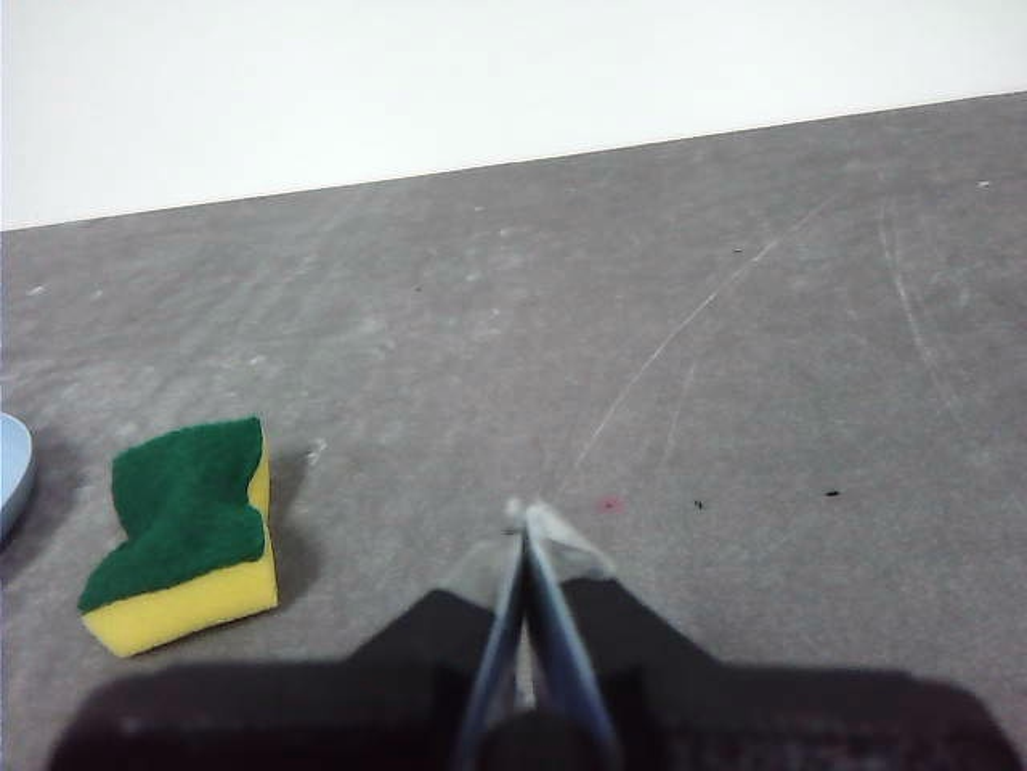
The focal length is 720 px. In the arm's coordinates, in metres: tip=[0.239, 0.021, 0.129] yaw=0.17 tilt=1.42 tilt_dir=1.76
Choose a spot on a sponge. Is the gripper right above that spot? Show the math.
Sponge: at (194, 566)
Going straight down, the gripper lands: below the picture
Offset right in the picture ≈ -0.135 m
Offset up in the picture ≈ 0.106 m
Picture right, in the arm's axes = (cos(yaw), sin(yaw)) = (cos(0.17), sin(0.17)) = (0.986, 0.169)
Picture up, in the arm's axes = (-sin(yaw), cos(yaw)) = (-0.169, 0.986)
Move = offset right × picture right + offset up × picture up = -0.135 × (0.986, 0.169) + 0.106 × (-0.169, 0.986) = (-0.151, 0.082) m
New position = tip + move = (0.239, 0.021) + (-0.151, 0.082) = (0.088, 0.103) m
Distance to move = √((-0.151)² + 0.082²) = 0.172 m
Lined up (within 0.02 m)? 0.172 ≥ 0.02, so no
